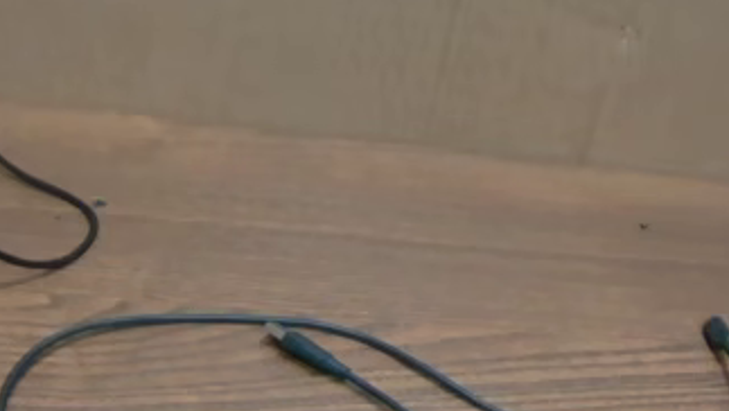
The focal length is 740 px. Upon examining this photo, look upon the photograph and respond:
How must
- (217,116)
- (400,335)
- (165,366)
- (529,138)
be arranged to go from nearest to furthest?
(165,366), (400,335), (217,116), (529,138)

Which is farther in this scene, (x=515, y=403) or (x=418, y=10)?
(x=418, y=10)

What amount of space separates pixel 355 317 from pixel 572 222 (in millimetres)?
227

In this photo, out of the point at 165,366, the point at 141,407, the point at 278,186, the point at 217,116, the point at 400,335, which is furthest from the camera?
the point at 217,116

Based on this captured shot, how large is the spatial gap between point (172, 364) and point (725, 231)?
0.453m

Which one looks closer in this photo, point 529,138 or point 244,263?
point 244,263

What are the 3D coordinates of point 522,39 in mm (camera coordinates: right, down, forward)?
(129, -136, 613)

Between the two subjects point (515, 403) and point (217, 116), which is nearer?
point (515, 403)

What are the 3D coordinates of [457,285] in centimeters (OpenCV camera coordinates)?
(5.7, 5.0, 45.6)

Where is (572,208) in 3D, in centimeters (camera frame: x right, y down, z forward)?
(16.2, 0.3, 58.1)

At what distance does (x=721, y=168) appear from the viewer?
688mm

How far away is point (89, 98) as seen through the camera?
592 millimetres

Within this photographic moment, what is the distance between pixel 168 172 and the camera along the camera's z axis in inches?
20.54

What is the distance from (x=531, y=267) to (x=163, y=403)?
0.265m

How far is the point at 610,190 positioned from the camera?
0.625 meters

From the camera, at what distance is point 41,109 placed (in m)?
0.578

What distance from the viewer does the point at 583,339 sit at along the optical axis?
16.85 inches

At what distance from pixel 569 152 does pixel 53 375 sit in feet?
1.587

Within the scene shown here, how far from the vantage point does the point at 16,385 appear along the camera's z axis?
0.320 m

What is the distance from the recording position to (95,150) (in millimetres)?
531

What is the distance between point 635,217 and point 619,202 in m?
0.025

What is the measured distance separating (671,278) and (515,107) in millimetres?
203

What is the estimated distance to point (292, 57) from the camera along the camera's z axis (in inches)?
23.50
